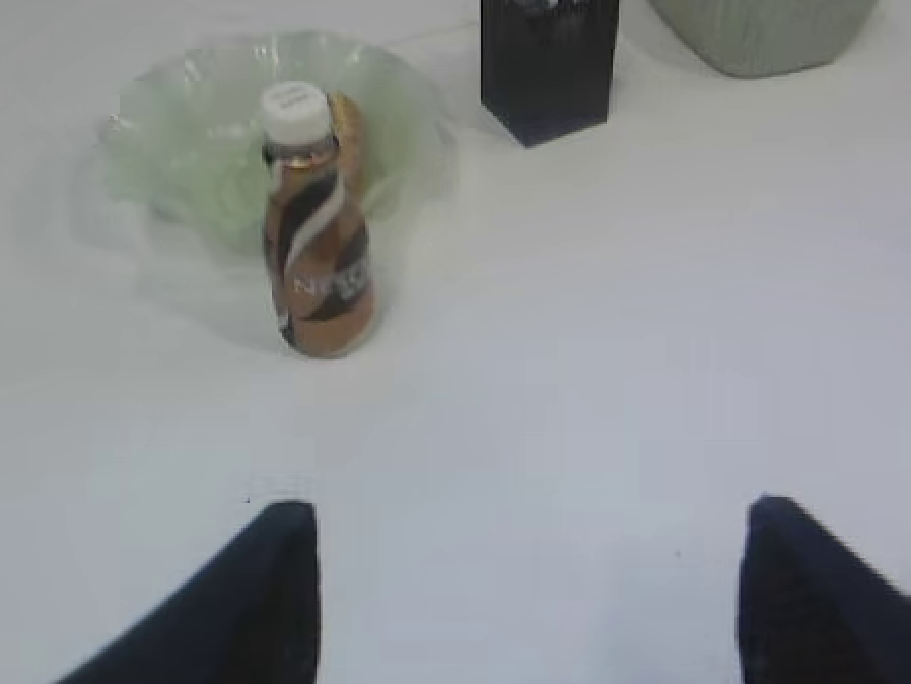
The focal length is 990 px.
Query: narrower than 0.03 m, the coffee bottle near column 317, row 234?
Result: No.
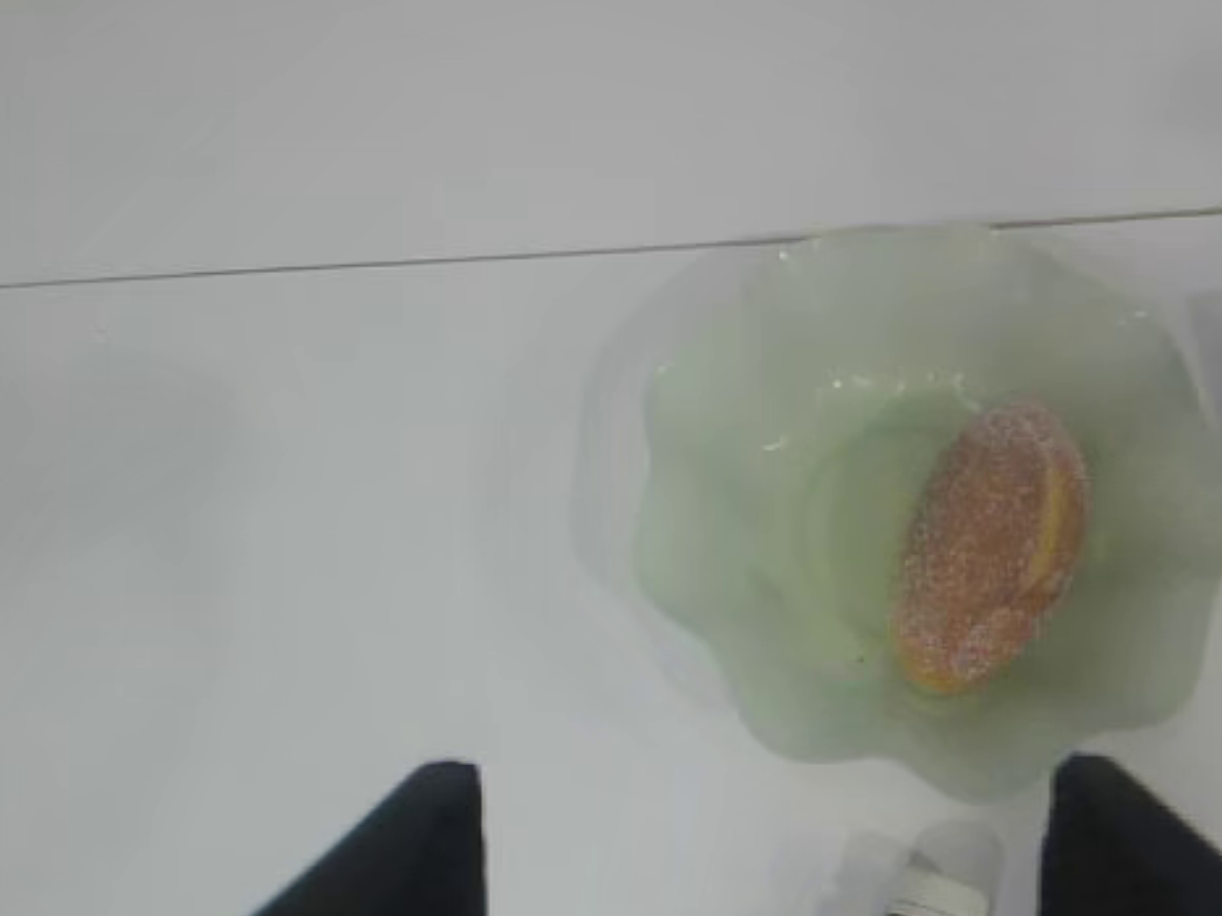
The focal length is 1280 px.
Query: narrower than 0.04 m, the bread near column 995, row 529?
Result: No.
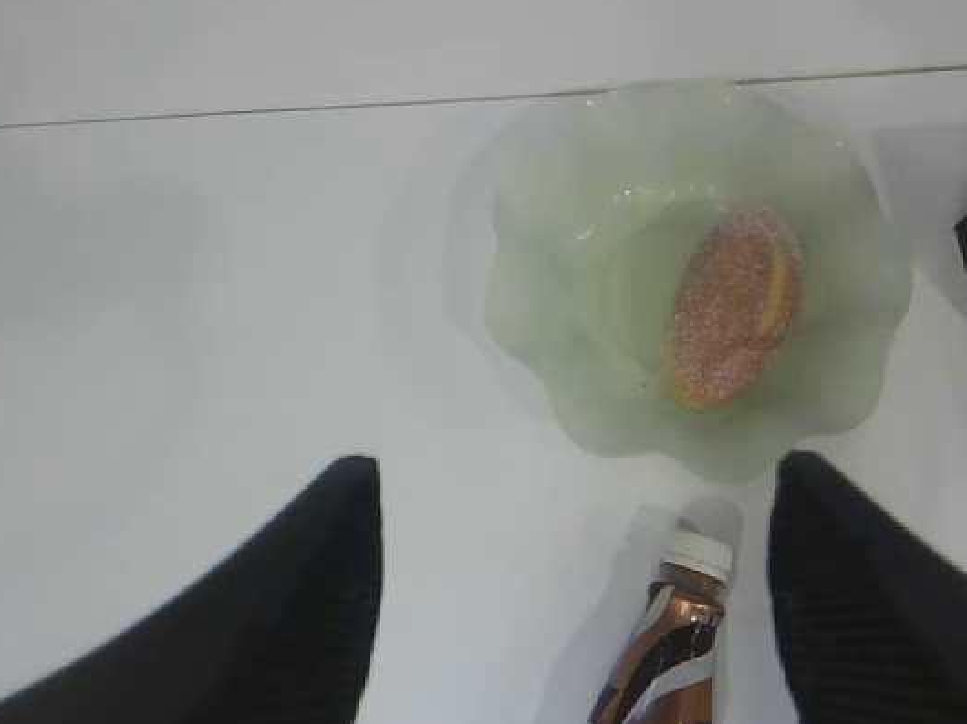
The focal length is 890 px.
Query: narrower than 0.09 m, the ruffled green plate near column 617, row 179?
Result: No.
